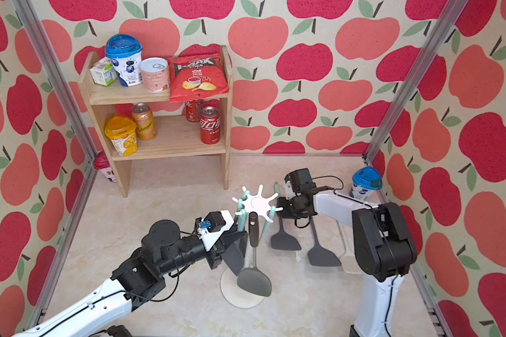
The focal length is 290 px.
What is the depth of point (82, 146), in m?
1.20
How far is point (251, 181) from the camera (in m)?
1.14
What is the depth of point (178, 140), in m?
0.99
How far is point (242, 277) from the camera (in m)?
0.80
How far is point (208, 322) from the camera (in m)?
0.82
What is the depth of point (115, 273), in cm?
54.2
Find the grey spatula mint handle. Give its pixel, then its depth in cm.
(318, 256), 92.5 cm
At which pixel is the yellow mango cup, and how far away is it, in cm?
(124, 141), 88.4 cm
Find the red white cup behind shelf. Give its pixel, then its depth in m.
(101, 163), 1.070 m
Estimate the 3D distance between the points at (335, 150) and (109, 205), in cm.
96.0
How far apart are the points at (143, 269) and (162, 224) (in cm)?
10.1
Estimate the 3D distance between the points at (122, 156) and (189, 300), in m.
0.49
